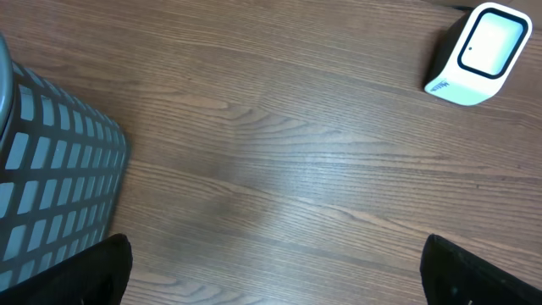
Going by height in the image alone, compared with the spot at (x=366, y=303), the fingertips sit higher.
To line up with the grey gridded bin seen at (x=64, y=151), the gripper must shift left.
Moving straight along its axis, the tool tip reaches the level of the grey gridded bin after 0.15m.
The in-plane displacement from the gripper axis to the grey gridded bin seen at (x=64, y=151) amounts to 0.19m to the left and 0.03m down.
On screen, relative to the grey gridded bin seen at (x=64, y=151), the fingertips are lower.
